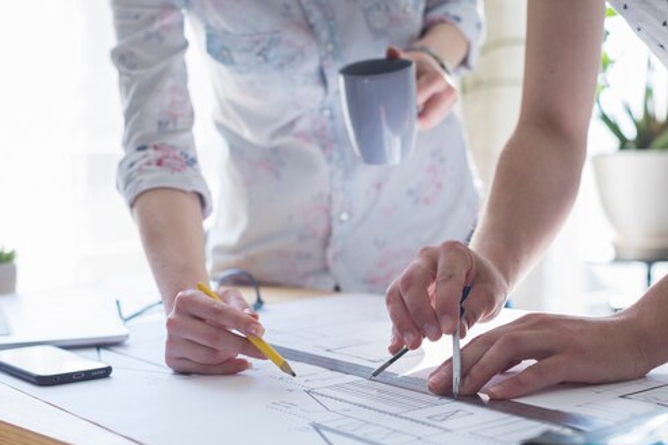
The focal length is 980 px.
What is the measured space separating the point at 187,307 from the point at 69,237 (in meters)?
1.39

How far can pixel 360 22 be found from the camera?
61.7 inches

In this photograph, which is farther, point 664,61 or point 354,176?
point 354,176

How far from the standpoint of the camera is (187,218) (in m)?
1.31

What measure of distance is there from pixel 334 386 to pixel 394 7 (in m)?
0.80

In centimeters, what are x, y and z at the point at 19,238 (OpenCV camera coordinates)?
(-74, 4, 230)

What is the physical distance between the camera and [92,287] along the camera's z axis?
5.54ft

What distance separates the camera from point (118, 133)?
8.05 ft

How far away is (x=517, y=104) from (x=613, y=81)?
0.34 meters

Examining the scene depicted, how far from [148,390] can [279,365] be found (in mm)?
134

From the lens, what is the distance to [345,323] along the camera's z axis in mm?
1308

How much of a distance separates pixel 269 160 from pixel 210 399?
2.38 ft

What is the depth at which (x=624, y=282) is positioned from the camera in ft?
11.8

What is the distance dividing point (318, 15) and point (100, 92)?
3.40ft

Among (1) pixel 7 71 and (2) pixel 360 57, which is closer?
(2) pixel 360 57

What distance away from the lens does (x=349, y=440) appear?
78 cm

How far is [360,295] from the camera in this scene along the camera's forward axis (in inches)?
61.1

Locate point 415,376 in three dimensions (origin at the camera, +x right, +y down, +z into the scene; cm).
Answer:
(8, 16, 99)

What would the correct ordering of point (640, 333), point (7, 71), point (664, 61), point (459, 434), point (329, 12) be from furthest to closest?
point (7, 71), point (329, 12), point (664, 61), point (640, 333), point (459, 434)

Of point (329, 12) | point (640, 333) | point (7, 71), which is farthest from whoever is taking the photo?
point (7, 71)

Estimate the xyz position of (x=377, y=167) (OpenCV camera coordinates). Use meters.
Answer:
(0.07, -0.09, 1.62)

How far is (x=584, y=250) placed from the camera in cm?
318

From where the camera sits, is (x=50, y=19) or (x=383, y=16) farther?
(x=50, y=19)
